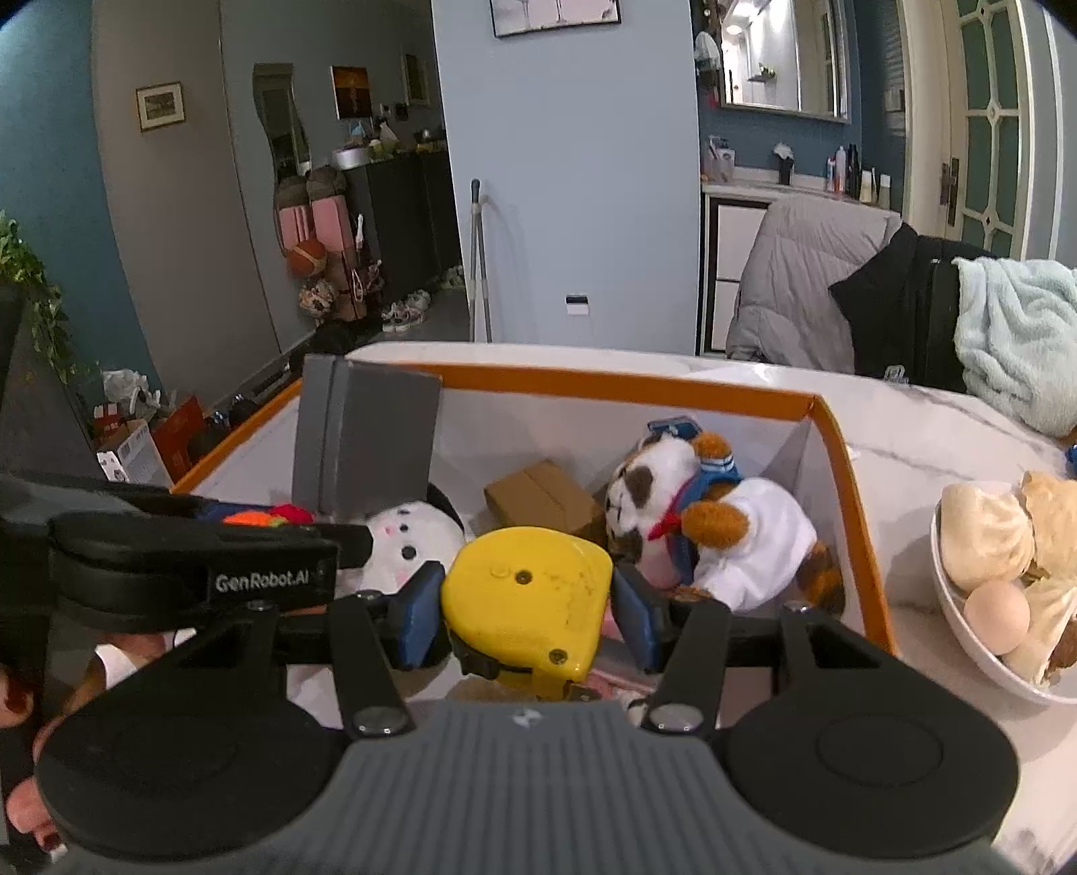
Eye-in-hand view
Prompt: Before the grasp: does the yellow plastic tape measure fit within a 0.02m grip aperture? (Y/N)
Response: N

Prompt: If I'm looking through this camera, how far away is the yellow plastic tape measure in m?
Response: 0.124m

